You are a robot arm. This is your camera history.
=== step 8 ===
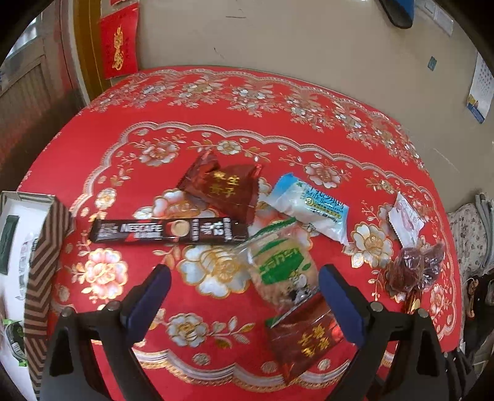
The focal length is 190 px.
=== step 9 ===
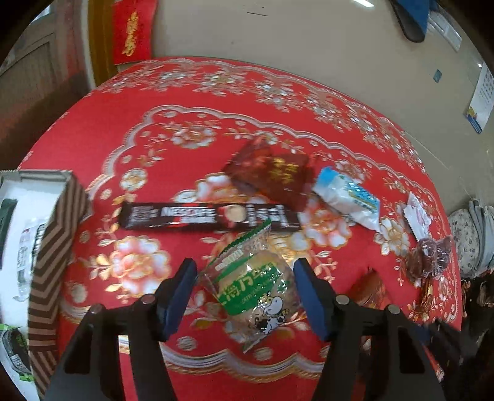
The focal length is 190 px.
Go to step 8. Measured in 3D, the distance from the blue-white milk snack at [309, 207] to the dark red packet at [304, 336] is 4 inches.
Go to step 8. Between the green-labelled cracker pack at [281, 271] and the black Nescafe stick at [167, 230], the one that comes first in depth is the green-labelled cracker pack.
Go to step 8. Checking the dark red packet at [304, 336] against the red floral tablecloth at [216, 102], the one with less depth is the dark red packet.
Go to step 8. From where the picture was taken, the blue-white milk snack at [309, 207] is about 6 inches away.
